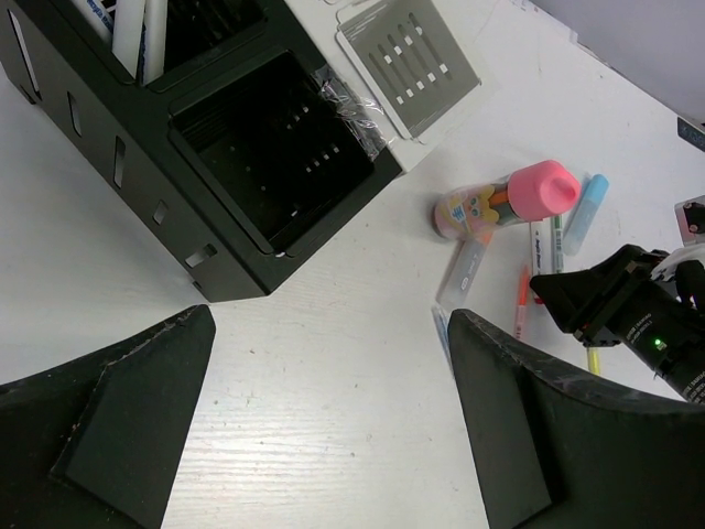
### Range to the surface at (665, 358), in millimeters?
341 mm

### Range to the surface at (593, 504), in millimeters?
66 mm

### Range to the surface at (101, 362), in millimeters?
94 mm

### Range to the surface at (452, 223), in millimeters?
394 mm

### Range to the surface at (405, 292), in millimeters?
396 mm

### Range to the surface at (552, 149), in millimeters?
520 mm

